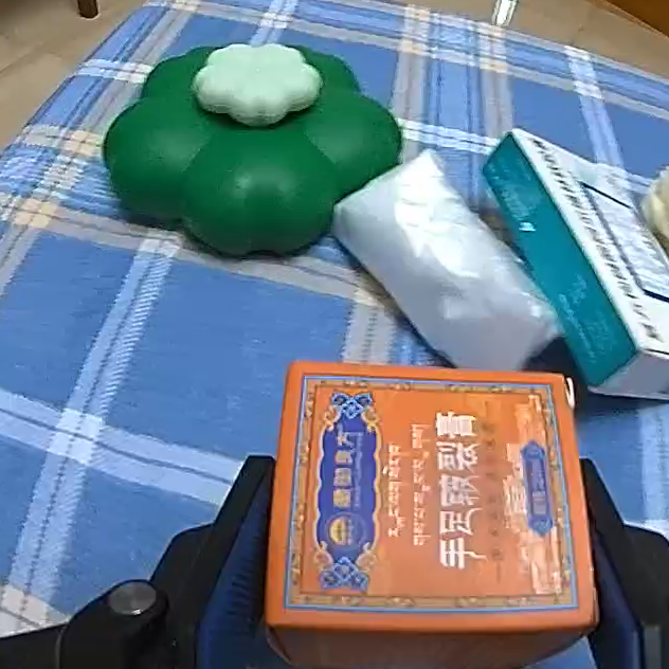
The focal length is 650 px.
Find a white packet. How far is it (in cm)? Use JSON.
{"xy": [440, 263], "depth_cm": 16.6}
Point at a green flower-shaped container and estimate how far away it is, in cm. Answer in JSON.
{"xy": [251, 162], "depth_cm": 17.4}
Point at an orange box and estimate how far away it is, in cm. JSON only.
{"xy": [426, 512], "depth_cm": 9.1}
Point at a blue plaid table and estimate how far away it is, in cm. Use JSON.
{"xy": [96, 346], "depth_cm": 15.5}
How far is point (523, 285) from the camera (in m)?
0.17
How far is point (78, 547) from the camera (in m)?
0.12
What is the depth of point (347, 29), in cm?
28.5
